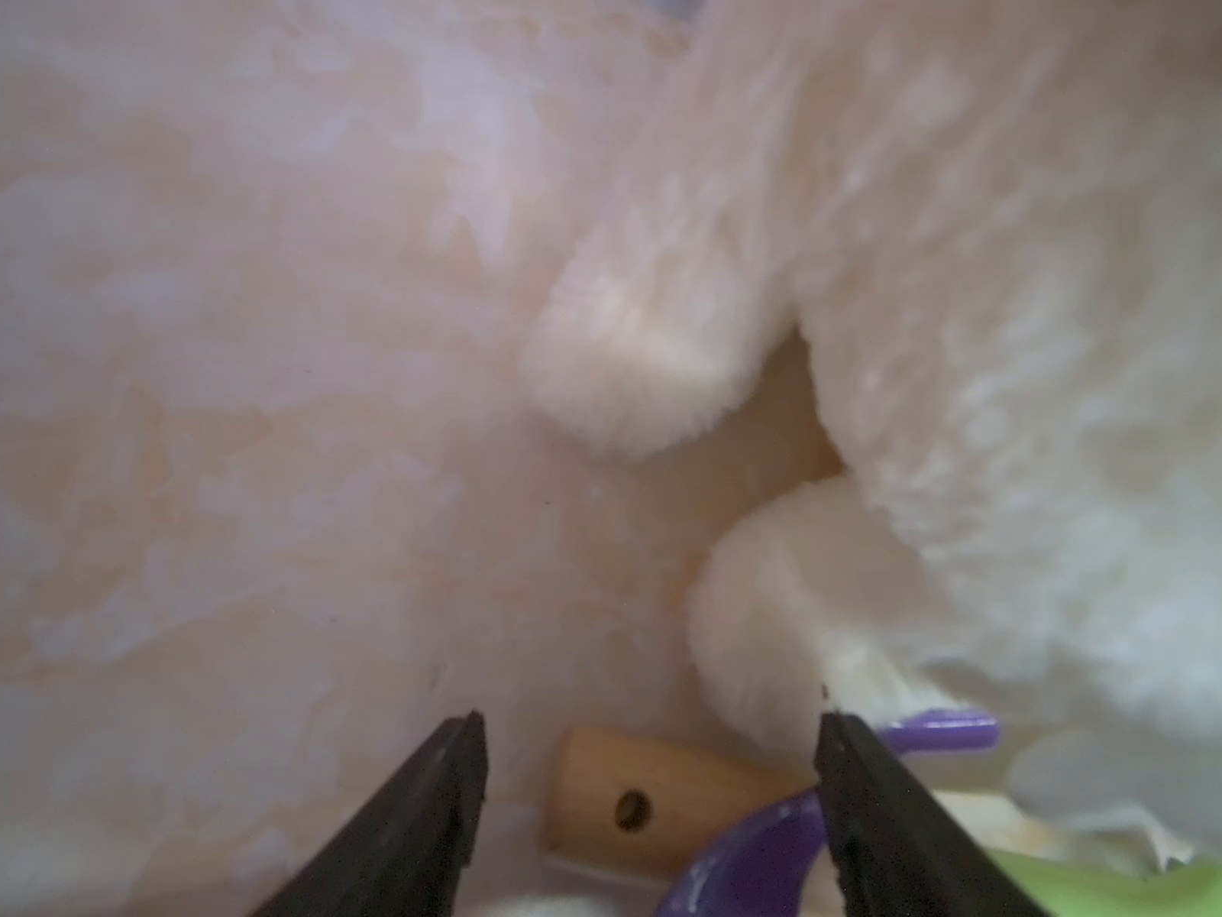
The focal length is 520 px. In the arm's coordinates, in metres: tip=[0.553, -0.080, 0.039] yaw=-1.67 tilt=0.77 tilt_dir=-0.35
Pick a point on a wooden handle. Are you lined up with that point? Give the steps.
Wooden handle: pixel (641, 804)
Where the gripper would land if lowered vertically: (632, 728)
Gap right in the image ≈ 0.001 m
Gap up in the image ≈ -0.012 m
Image right, in the arm's axes = (cos(yaw), sin(yaw)) = (cos(-1.67), sin(-1.67)) = (-0.099, -0.995)
Image up, in the arm's axes = (-sin(yaw), cos(yaw)) = (0.995, -0.099)
Move = gap right × image right + gap up × image up = 0.001 × (-0.099, -0.995) + (-0.012) × (0.995, -0.099) = (-0.012, 0.000) m
Goal = tip + move = (0.553, -0.080) + (-0.012, 0.000) = (0.541, -0.080) m
Distance to move = √((-0.012)² + 0.000²) = 0.012 m
Lined up (within 0.02 m)? 0.012 < 0.02, so yes
